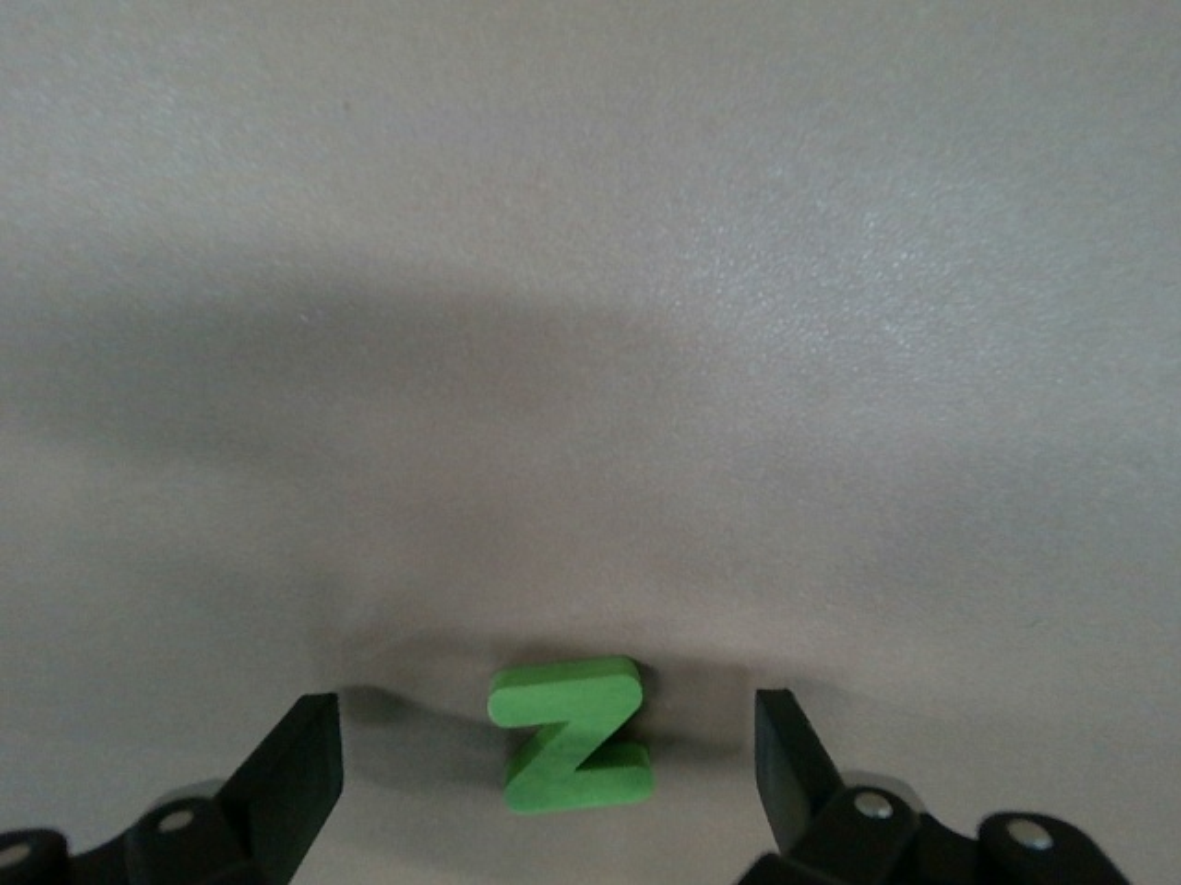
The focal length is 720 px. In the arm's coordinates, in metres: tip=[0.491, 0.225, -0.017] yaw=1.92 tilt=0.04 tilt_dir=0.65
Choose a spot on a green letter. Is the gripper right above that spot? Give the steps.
Green letter: pixel (569, 736)
Spot straight below the gripper: (547, 705)
Gap right in the image ≈ 0.006 m
Gap up in the image ≈ 0.004 m
Image right, in the arm's axes = (cos(yaw), sin(yaw)) = (cos(1.92), sin(1.92)) = (-0.342, 0.940)
Image up, in the arm's axes = (-sin(yaw), cos(yaw)) = (-0.940, -0.342)
Move = gap right * image right + gap up * image up = 0.006 * (-0.342, 0.940) + 0.004 * (-0.940, -0.342) = (-0.006, 0.004) m
New position = tip + move = (0.491, 0.225) + (-0.006, 0.004) = (0.485, 0.229) m
Distance to move = sqrt((-0.006)^2 + 0.004^2) = 0.007 m
Lined up (within 0.02 m)? 0.007 < 0.02, so yes
